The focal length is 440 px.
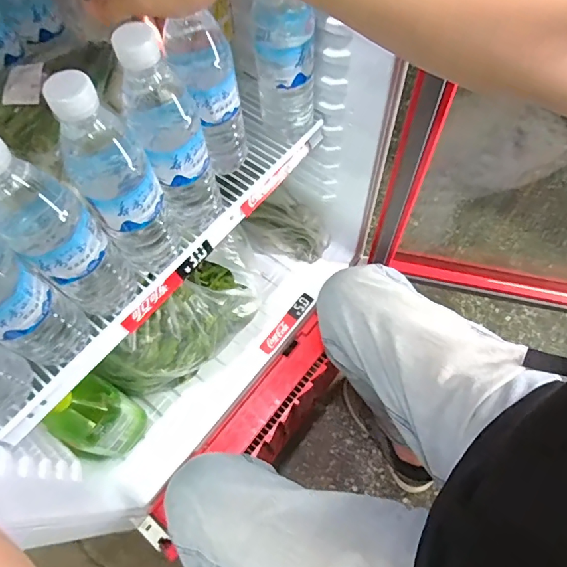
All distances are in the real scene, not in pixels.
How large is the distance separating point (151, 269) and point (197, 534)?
12.30 inches

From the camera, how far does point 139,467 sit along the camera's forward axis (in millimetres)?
641

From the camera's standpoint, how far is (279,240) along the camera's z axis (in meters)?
0.779

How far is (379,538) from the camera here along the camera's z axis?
48.5 cm

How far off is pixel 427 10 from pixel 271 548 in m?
0.518

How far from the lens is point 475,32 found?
0.274 meters

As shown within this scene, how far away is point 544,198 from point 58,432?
4.319 feet

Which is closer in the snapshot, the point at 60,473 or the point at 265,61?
the point at 265,61

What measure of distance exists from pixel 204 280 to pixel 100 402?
8.06 inches

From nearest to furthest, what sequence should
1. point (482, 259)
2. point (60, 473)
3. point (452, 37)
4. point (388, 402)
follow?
point (452, 37)
point (60, 473)
point (388, 402)
point (482, 259)

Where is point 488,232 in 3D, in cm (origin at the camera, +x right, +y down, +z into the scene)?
(58.3, -14.6, 123.8)

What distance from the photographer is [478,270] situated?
770mm

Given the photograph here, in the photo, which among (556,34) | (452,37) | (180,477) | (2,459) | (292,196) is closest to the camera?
(556,34)

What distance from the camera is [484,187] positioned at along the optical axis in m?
0.786

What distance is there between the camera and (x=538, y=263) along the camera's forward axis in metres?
1.175

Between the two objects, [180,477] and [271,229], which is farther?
[271,229]

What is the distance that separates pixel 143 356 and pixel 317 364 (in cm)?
32.2

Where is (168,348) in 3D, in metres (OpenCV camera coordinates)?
(-0.155, 0.089, 0.590)

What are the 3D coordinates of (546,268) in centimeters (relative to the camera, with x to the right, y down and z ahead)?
(70.6, -4.0, 117.0)

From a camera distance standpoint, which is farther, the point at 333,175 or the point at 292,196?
the point at 292,196

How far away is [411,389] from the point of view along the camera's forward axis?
570 millimetres

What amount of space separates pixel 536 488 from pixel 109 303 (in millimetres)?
433

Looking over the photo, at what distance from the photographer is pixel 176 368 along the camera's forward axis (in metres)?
0.606
